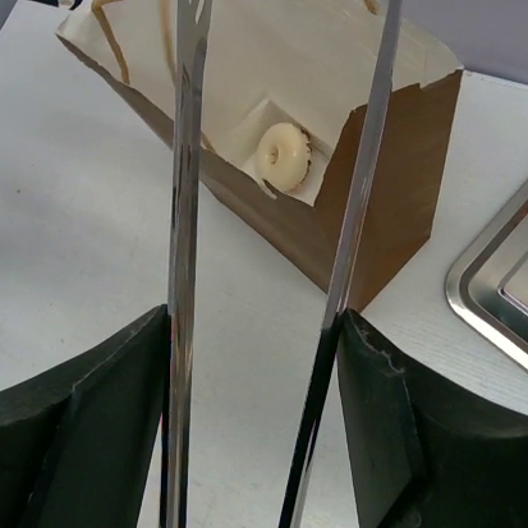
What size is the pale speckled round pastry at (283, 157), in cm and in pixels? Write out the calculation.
Actual size ≈ 3.2 cm
Edges: (271, 183), (299, 127)
Size in the image = √((299 - 271)² + (183 - 127)²) = 63 px
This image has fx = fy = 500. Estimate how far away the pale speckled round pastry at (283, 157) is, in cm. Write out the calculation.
Depth = focal length · actual size / size in the image = 500 · 3.2 / 63 = 25.4 cm
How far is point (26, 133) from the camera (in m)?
0.659
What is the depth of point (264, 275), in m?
0.523
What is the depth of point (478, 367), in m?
0.449
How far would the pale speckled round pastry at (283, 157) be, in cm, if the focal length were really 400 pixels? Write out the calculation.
Depth = focal length · actual size / size in the image = 400 · 3.2 / 63 = 20.3 cm
